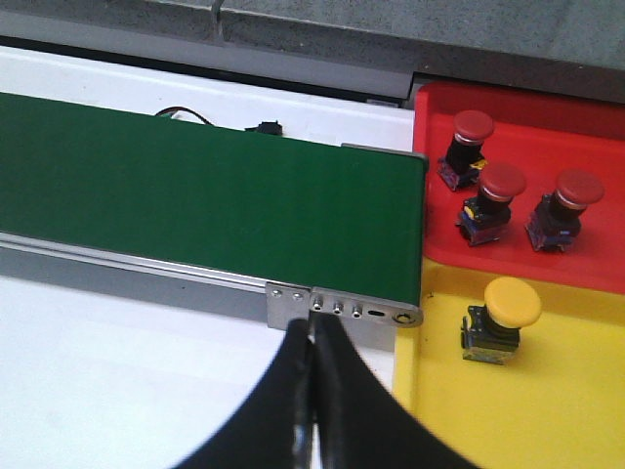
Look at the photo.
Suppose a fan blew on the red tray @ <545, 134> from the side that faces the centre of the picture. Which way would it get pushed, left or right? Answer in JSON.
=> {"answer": "right"}
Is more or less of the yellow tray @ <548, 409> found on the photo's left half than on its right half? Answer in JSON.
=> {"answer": "less"}
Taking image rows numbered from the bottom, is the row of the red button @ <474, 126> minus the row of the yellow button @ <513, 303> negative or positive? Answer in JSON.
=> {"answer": "positive"}
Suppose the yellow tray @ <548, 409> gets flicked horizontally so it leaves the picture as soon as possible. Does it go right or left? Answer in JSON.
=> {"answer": "right"}
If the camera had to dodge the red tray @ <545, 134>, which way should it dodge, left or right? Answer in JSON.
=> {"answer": "left"}
